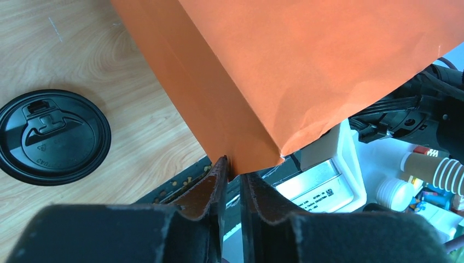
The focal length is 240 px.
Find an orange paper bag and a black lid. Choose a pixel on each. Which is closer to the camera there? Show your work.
Orange paper bag: at (271, 67), depth: about 10.8 cm
Black lid: at (55, 131), depth: about 22.7 cm
Comparison: 10.8 < 22.7
Closer: orange paper bag
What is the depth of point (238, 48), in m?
0.109
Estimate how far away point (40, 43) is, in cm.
22.5
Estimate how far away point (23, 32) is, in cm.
21.7
